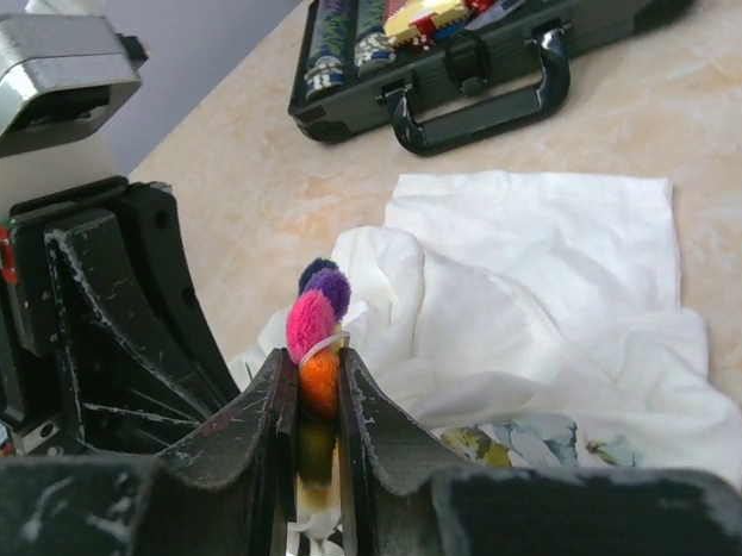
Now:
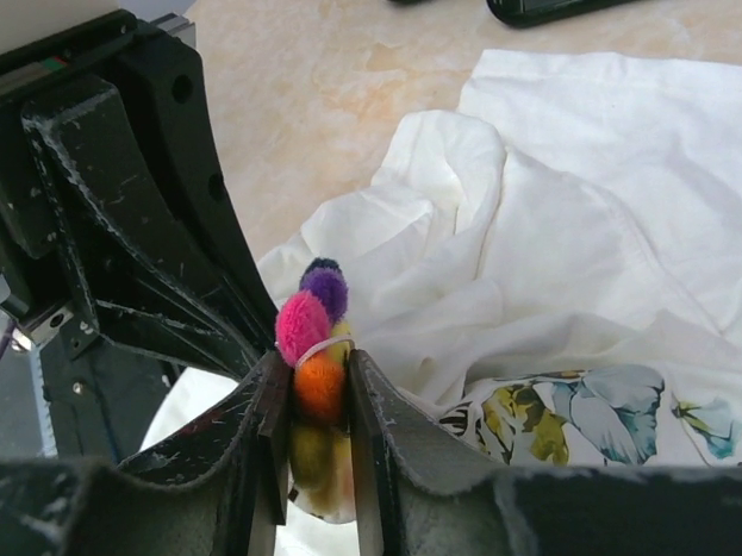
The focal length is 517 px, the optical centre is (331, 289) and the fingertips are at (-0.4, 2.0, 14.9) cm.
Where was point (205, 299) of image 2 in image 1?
[181, 382]
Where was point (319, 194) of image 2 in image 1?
[272, 306]
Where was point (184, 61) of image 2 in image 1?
[163, 199]
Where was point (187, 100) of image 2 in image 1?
[165, 228]
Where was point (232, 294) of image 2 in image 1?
[204, 380]
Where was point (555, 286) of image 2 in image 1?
[477, 358]
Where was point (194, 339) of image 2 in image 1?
[169, 435]
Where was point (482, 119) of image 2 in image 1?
[404, 230]
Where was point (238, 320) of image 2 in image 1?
[209, 402]
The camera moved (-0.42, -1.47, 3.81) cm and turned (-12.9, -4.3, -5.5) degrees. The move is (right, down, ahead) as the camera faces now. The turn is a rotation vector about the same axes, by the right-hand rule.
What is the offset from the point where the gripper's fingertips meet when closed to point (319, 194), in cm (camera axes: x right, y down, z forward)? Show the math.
In image 1: (272, 306)
Lens distortion: small
Without the rotation = (272, 306) rotated by (12.9, 4.3, 5.5) degrees = (315, 185)
Disparity in y = 185 - 194 = -9 px, too small to triangulate
Depth ≈ 38.5 cm
Right of the camera = (x - centre x) · depth / focal length = (319 - 331) · 38.5 / 517 = -0.9 cm
Down from the camera = (y - centre y) · depth / focal length = (194 - 289) · 38.5 / 517 = -7.1 cm
From the fingertips = (right, down, depth) - fingertips = (-0.9, -7.1, 38.5) - (-0.4, 2.0, 14.9) = (-0.5, -9.1, 23.6) cm
Between the fingers? no
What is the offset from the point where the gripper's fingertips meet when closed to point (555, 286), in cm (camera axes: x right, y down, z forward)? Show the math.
In image 1: (477, 358)
Lens distortion: small
Without the rotation = (477, 358) rotated by (12.9, 4.3, 5.5) degrees = (517, 257)
Disparity in x = 517 - 555 = -38 px
Pixels from centre = 517 - 331 = 186 px
Depth = (focal length · move right - pixels from centre · move ahead) / disparity = (517 · (-0.42) - 186 · 3.81) / (-38) = (-217.14 - 708.66) / (-38) = -925.8 / (-38) = 24.4 cm
Right of the camera = (x - centre x) · depth / focal length = (555 - 331) · 24.4 / 517 = 10.6 cm
Down from the camera = (y - centre y) · depth / focal length = (286 - 289) · 24.4 / 517 = -0.1 cm
From the fingertips = (right, down, depth) - fingertips = (10.6, -0.1, 24.4) - (-0.4, 2.0, 14.9) = (11.0, -2.1, 9.5) cm
Between the fingers? no
